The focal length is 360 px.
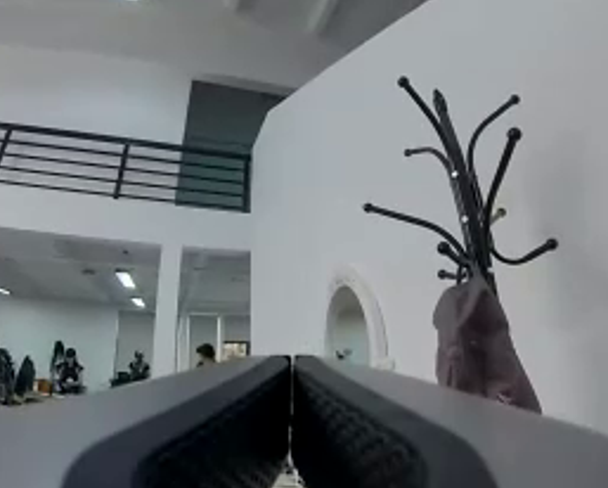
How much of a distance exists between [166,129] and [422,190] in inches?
161.46

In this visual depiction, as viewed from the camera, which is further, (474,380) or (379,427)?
(474,380)

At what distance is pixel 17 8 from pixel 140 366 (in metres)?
6.77

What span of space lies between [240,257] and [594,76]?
3861mm

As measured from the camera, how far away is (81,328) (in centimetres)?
644.7

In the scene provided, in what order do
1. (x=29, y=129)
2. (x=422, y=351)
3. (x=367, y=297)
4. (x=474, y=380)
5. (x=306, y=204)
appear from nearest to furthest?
(x=474, y=380), (x=422, y=351), (x=367, y=297), (x=306, y=204), (x=29, y=129)

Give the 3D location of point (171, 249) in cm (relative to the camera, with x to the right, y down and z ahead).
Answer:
(-146.5, 8.9, 384.0)

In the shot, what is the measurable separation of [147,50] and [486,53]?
17.125 feet

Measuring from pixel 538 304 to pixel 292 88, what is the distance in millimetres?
5142

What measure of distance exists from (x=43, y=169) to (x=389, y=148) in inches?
164.21

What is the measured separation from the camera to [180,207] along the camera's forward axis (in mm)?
4024

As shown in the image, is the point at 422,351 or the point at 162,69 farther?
the point at 162,69

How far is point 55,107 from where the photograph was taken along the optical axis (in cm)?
394.1

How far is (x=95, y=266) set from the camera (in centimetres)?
456.3

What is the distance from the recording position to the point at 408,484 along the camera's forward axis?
0.06 m

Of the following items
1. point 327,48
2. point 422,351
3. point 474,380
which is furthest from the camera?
point 327,48

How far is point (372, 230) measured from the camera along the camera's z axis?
160.6cm

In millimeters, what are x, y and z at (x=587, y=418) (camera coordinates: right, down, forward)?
(585, 382, 617)

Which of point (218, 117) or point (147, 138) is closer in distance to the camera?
point (147, 138)

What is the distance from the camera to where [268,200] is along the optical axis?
346.2 centimetres

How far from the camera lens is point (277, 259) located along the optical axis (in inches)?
117.42

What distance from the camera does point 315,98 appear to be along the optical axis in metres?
2.45

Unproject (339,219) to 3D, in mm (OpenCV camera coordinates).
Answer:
(194, -133, 1935)
